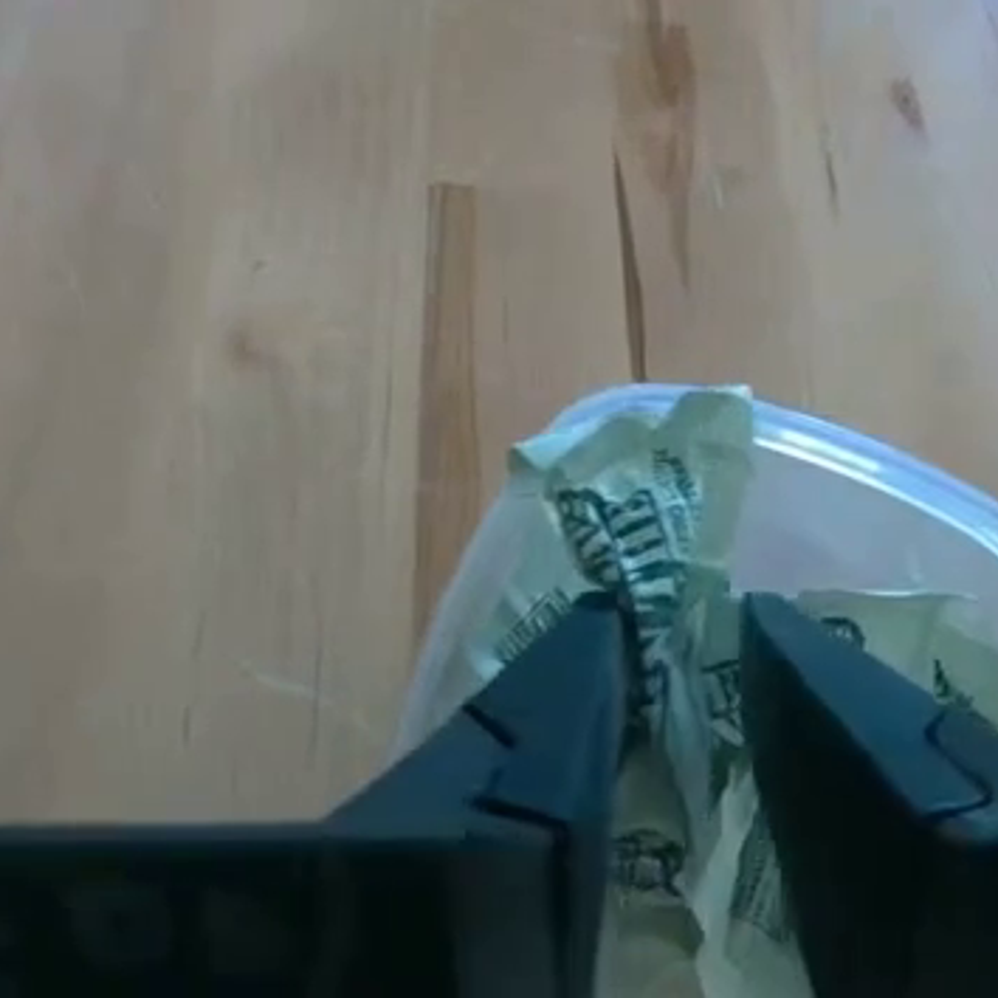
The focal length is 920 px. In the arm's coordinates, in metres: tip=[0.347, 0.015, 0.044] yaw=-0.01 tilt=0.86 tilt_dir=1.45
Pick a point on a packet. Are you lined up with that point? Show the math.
Packet: pixel (632, 534)
Spot straight below the gripper: (702, 642)
Offset right in the image: about -0.009 m
Offset up in the image: about 0.012 m
Image right, in the arm's axes = (cos(yaw), sin(yaw)) = (cos(-0.01), sin(-0.01)) = (1.000, -0.010)
Image up, in the arm's axes = (-sin(yaw), cos(yaw)) = (0.010, 1.000)
Move = offset right * image right + offset up * image up = -0.009 * (1.000, -0.010) + 0.012 * (0.010, 1.000) = (-0.009, 0.012) m
Target = tip + move = (0.347, 0.015) + (-0.009, 0.012) = (0.338, 0.027) m
Length of the move = sqrt((-0.009)^2 + 0.012^2) = 0.015 m
Lined up (within 0.02 m)? 0.015 < 0.02, so yes
